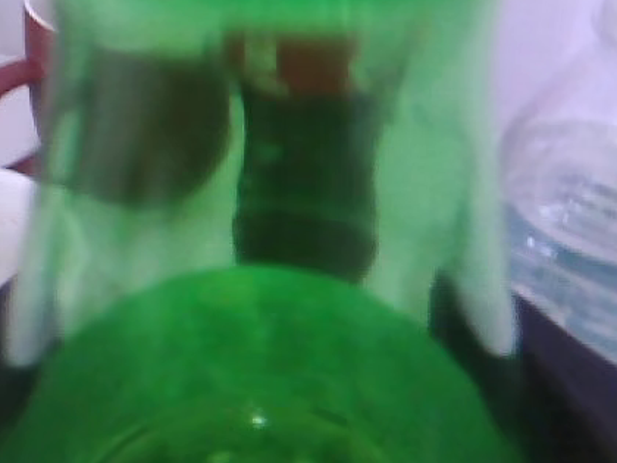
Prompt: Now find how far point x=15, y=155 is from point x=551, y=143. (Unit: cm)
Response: 23 cm.

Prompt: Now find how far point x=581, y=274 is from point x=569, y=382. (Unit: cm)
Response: 10 cm.

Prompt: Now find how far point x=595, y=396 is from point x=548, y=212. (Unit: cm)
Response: 10 cm.

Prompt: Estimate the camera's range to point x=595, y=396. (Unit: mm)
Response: 83 mm.

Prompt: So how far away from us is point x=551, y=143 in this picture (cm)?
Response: 18 cm.

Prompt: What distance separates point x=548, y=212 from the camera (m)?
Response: 0.18 m.

